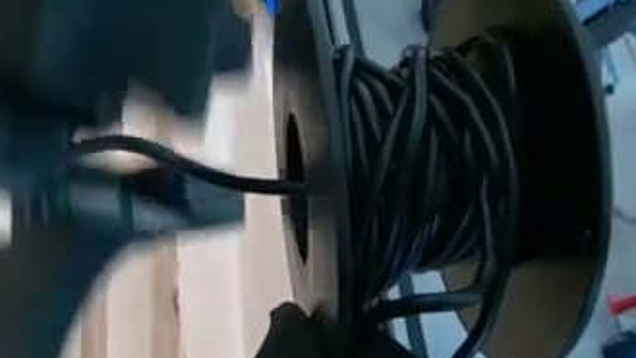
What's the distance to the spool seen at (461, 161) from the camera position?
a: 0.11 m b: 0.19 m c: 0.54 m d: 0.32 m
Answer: a
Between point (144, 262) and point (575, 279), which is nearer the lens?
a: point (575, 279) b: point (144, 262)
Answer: a
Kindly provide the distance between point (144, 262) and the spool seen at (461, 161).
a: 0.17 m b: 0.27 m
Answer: b
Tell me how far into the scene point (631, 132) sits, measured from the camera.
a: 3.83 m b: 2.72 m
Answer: a
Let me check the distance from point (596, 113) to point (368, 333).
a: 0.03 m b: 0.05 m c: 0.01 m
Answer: b
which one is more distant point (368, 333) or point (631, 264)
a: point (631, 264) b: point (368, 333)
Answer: a
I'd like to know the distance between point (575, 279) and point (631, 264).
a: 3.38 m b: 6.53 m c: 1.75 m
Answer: a
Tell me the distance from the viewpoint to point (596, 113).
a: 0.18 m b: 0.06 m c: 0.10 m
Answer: c
